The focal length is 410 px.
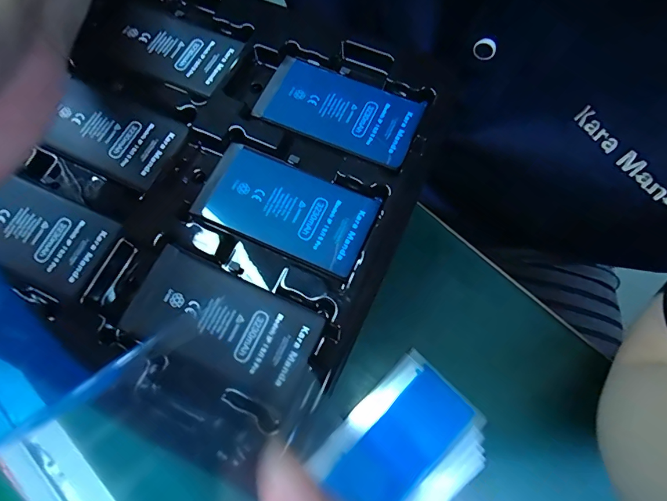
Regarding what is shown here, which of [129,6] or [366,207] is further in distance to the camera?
[129,6]

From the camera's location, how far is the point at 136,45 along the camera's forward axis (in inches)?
9.33

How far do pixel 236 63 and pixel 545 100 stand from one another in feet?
0.556

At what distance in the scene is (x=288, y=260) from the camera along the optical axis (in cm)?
20.0

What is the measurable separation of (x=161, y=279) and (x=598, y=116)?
0.229 m

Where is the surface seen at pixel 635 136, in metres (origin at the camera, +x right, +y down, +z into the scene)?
(0.145, -0.055, 0.197)

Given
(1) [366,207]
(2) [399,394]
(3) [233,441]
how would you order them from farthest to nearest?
(2) [399,394]
(1) [366,207]
(3) [233,441]

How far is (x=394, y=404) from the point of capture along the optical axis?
282 mm

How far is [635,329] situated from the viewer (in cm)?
25.4

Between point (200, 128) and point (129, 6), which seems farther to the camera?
point (129, 6)

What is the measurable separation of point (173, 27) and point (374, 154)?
14.4cm

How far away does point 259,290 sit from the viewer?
0.191m

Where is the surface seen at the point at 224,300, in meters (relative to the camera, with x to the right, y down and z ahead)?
(-0.050, 0.023, 0.188)

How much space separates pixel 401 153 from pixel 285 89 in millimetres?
74

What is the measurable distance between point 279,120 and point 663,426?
0.235 m

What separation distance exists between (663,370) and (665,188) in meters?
0.099

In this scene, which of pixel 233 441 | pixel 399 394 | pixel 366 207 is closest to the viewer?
pixel 233 441

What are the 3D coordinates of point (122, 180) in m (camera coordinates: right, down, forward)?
(-0.107, -0.035, 0.208)

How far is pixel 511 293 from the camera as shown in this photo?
12.18 inches

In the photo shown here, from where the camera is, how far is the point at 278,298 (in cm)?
18.9

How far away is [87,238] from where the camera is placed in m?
0.198

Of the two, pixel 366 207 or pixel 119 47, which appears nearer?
pixel 366 207

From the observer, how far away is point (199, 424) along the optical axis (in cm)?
17.1
